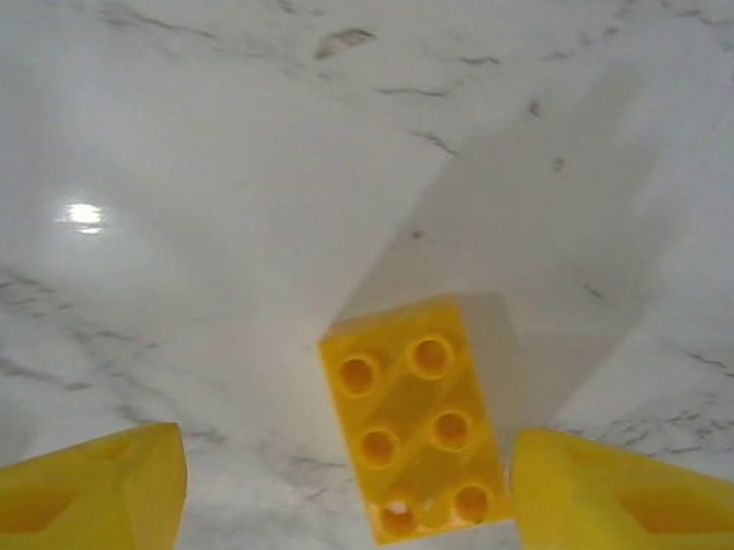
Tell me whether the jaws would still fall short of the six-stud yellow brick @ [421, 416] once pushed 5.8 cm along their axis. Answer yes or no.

No.

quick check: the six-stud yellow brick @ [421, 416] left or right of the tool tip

right

